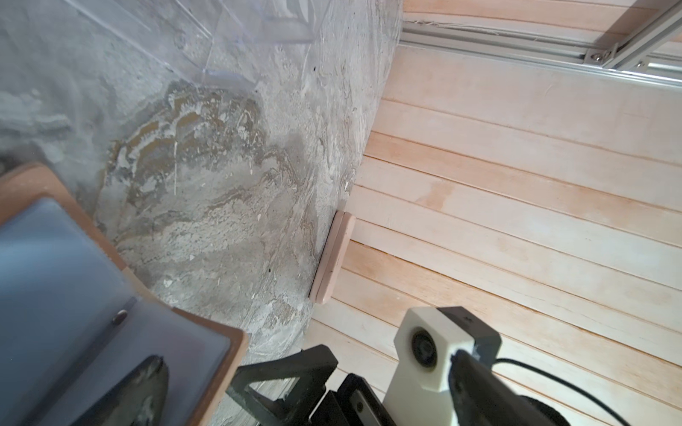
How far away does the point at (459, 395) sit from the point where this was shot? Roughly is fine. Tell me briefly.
From the viewpoint of this photo, the point at (459, 395) is 9 cm away.

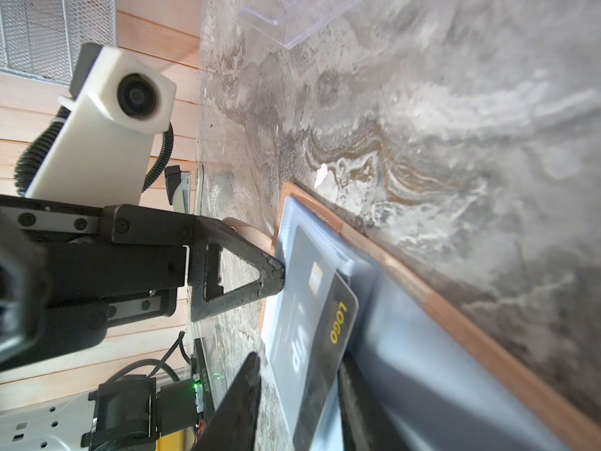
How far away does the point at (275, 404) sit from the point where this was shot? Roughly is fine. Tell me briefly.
From the viewpoint of this photo, the point at (275, 404) is 17 cm away.

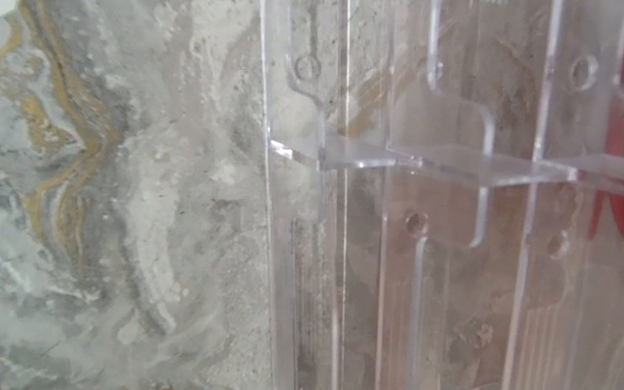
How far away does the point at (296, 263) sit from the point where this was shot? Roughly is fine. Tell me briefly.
From the viewpoint of this photo, the point at (296, 263) is 13 cm away.

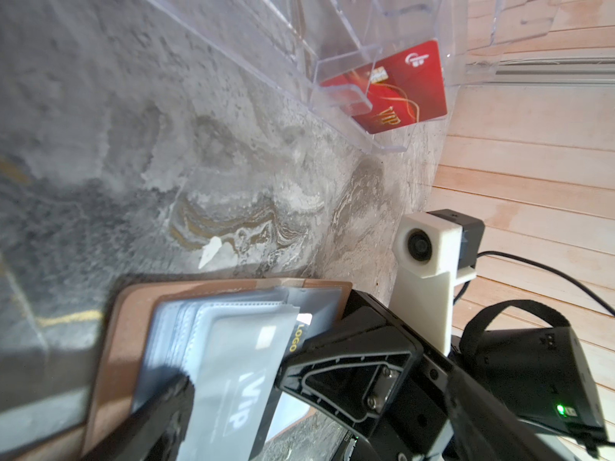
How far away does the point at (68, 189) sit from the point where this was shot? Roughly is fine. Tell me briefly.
From the viewpoint of this photo, the point at (68, 189) is 6 cm away.

